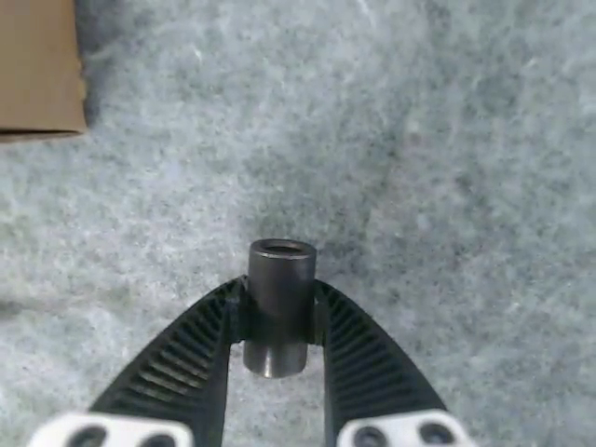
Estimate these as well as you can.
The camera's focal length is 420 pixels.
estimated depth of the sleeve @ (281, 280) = 11.1 centimeters
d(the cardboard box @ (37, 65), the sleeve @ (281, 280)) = 8.3 centimeters
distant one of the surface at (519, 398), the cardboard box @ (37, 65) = the surface at (519, 398)
